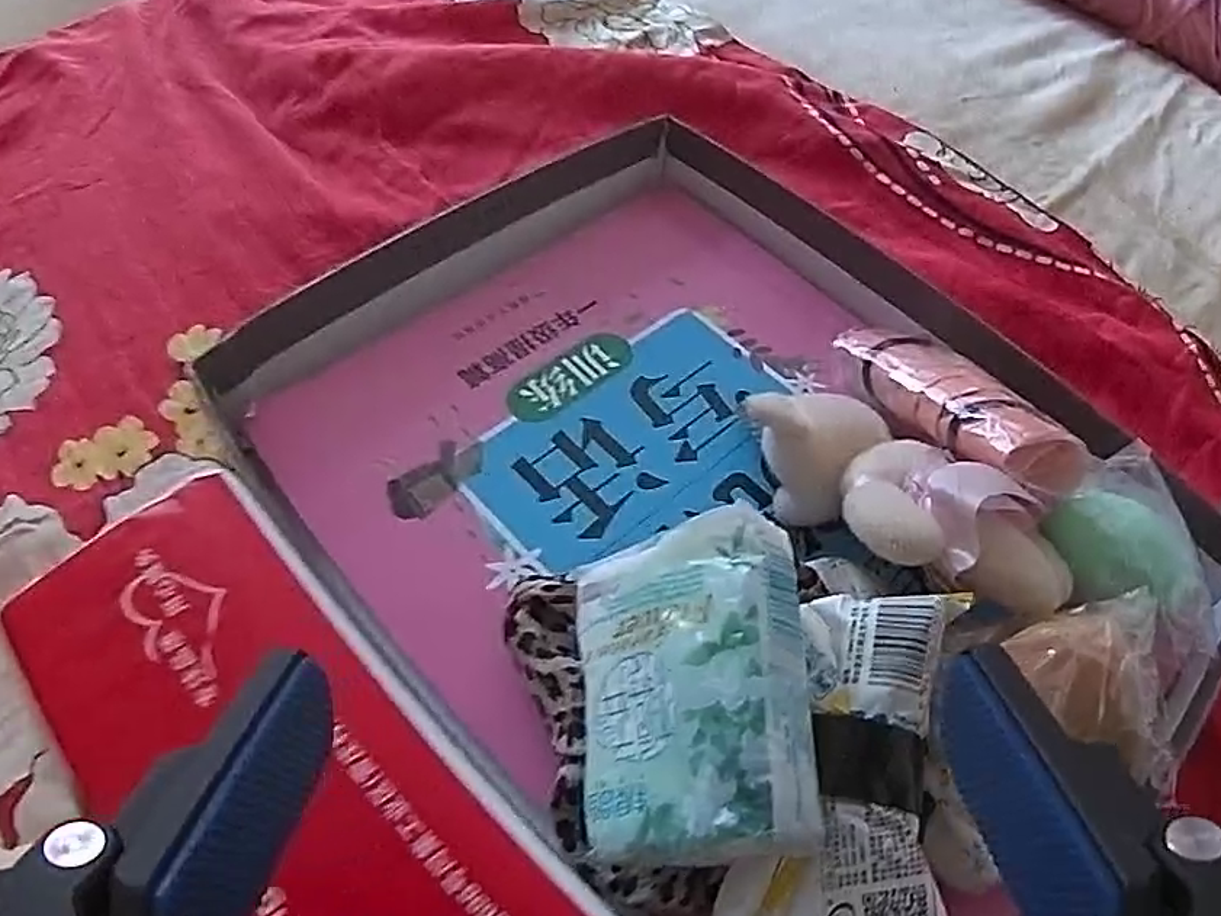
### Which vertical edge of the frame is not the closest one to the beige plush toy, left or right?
left

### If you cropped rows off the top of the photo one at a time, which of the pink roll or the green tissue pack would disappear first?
the pink roll

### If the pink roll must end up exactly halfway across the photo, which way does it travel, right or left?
left

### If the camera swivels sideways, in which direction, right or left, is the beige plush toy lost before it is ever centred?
left

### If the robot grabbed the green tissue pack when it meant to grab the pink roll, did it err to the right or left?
left

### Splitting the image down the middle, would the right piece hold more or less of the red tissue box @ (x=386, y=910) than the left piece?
less

